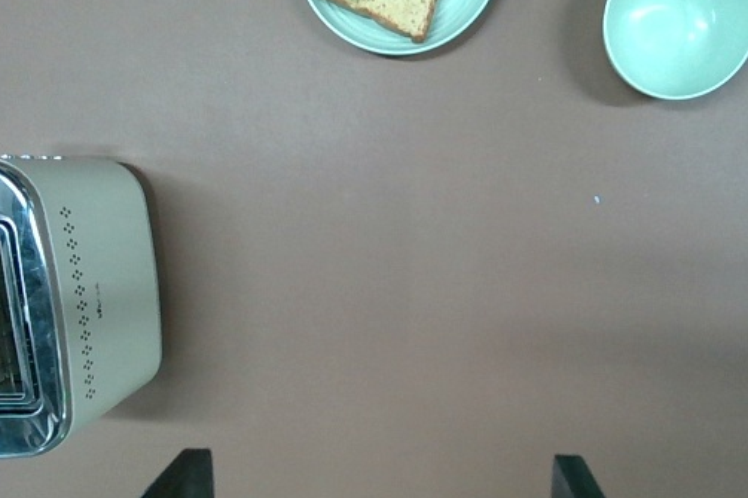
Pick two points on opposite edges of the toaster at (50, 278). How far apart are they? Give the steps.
True size ≈ 25.3 cm
Edge pixels: (50, 155), (50, 449)
Size in pixels = 449 - 155 = 294 px
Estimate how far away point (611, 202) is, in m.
0.582
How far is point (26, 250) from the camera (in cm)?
44.3
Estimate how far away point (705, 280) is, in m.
0.589
